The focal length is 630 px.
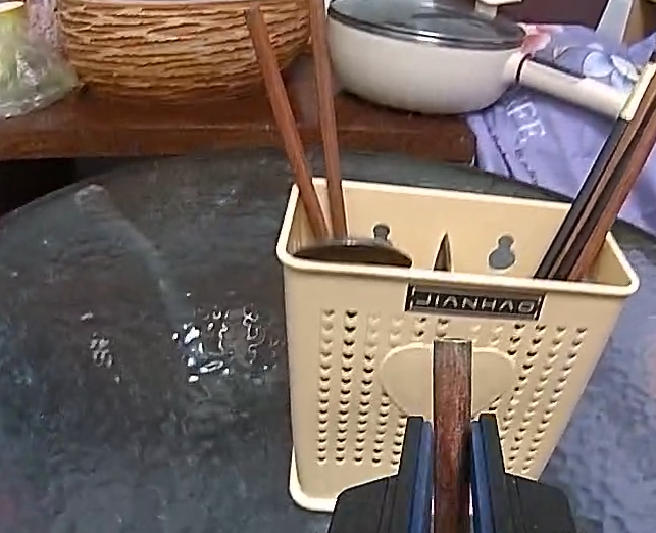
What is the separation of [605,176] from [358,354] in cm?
14.0

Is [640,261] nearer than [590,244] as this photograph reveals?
No

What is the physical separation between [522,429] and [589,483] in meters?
0.099

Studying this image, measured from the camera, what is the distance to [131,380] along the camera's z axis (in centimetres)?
39.2

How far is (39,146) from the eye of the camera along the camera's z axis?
0.732 metres

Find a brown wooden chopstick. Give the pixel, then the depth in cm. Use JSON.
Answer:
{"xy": [453, 503], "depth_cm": 11.5}

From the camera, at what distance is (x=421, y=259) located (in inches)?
11.83

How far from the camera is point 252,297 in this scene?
1.552ft

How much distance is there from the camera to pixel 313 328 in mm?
246

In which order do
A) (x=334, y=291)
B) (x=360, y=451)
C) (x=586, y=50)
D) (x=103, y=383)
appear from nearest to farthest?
(x=334, y=291)
(x=360, y=451)
(x=103, y=383)
(x=586, y=50)

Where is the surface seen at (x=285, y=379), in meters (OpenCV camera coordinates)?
(-0.029, 0.072, 0.403)

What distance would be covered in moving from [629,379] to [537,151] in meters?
0.461

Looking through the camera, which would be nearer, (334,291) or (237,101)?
(334,291)

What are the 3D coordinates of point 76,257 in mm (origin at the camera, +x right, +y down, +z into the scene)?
(-216, -7, 502)

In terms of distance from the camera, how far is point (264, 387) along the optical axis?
39.4cm

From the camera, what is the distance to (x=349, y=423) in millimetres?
281

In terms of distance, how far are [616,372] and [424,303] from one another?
0.259 m

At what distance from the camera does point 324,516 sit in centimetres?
31.4

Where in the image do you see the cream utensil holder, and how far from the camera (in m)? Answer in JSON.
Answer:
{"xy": [456, 321], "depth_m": 0.238}

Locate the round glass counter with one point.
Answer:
[47,401]
